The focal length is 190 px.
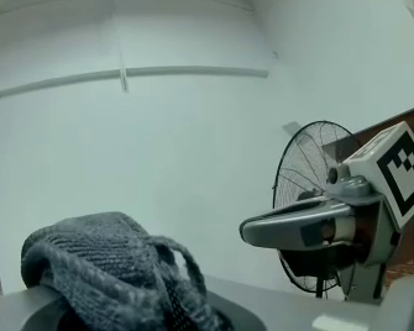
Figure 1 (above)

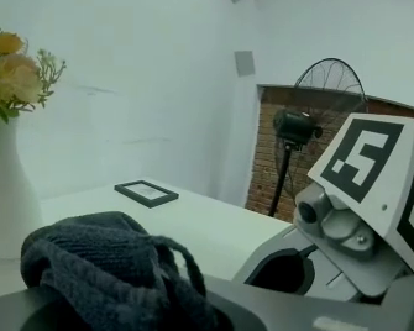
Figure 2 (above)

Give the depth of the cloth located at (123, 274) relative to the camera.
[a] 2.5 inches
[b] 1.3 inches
a

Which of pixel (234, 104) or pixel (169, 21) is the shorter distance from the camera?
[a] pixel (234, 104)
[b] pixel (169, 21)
b

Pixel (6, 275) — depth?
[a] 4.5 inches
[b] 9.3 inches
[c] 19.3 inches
a

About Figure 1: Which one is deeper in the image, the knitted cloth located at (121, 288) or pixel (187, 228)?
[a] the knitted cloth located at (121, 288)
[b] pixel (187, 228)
b

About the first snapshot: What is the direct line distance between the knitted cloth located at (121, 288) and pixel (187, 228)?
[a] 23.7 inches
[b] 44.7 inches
b

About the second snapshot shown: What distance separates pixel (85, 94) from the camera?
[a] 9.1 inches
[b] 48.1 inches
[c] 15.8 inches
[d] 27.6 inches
c

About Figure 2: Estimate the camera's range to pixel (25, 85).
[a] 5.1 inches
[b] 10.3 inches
a

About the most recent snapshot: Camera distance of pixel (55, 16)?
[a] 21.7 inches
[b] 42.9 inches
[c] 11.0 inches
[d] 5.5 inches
c

